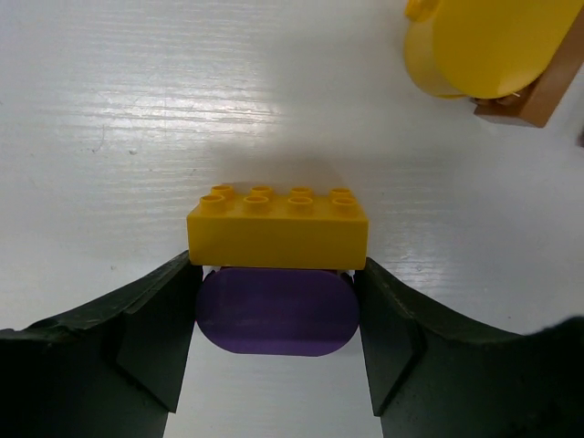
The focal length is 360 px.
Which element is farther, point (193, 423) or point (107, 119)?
point (193, 423)

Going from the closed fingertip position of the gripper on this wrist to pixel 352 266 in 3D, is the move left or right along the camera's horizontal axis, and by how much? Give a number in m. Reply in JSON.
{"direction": "right", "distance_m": 0.028}

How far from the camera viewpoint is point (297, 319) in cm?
13.1

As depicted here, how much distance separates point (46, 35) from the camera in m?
0.134

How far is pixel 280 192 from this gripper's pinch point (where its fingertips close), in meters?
0.029

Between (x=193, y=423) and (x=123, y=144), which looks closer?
(x=123, y=144)

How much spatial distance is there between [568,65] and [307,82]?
83 millimetres

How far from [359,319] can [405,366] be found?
0.048 meters

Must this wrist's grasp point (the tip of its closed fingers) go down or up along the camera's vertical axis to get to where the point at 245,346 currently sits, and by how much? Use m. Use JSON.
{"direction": "down", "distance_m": 0.030}

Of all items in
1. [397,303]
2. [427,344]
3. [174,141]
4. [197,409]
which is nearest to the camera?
[427,344]

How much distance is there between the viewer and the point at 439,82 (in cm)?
11.4

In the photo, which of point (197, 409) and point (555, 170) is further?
point (197, 409)

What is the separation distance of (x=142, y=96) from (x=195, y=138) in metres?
0.026

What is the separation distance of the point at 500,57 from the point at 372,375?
4.12 inches

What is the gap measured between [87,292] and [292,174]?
0.112 metres

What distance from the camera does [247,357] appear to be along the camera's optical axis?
0.582 ft

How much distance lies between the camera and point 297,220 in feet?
0.400

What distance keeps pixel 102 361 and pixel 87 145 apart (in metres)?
0.106

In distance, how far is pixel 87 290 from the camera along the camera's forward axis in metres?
0.167

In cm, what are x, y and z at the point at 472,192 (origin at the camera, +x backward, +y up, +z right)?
(-14.9, 1.2, 7.6)

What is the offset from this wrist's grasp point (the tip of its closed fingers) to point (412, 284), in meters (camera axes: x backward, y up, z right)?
(-0.014, -0.012, 0.061)

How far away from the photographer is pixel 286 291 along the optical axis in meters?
0.128

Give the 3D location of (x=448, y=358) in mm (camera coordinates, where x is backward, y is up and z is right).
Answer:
(-60, -23, 26)

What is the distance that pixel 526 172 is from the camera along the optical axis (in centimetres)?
14.6

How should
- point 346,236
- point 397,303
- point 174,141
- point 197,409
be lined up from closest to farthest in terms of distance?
point 397,303
point 346,236
point 174,141
point 197,409

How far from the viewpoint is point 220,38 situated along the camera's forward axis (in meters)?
0.133

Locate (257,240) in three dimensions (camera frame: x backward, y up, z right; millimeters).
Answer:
(-125, -6, -12)
